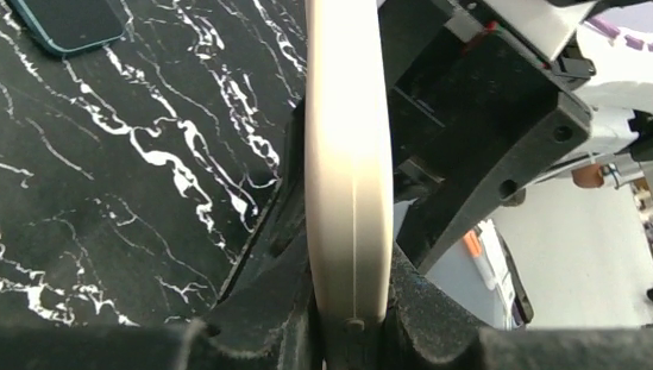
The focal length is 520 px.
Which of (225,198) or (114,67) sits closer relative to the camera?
(114,67)

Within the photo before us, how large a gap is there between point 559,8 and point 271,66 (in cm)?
41.0

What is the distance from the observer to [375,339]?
95 millimetres

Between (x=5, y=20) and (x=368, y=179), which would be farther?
(x=5, y=20)

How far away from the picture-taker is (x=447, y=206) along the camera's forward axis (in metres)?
0.227

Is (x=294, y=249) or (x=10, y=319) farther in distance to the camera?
(x=10, y=319)

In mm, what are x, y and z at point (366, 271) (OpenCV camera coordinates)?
(7, 14, 83)

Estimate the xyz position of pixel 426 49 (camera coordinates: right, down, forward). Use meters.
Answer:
(0.043, -0.058, 0.217)

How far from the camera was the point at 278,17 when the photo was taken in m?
0.616

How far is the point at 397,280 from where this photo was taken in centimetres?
9.8

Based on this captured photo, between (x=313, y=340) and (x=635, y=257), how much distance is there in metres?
2.733

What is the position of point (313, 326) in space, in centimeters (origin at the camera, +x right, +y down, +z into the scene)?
(-0.2, 2.6, 9.5)

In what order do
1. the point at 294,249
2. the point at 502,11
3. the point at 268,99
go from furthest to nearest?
the point at 268,99, the point at 502,11, the point at 294,249

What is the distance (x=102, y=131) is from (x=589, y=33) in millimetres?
353

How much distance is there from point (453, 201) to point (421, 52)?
0.066 m

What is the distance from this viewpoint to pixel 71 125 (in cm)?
35.1

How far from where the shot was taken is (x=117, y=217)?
357 millimetres

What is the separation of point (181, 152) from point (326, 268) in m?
0.361

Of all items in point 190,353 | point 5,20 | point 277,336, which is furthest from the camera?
point 5,20

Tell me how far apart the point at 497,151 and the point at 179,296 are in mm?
258

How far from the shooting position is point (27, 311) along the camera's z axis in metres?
0.295

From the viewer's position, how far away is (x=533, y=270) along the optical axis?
2589 millimetres

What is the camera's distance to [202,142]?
0.446 metres
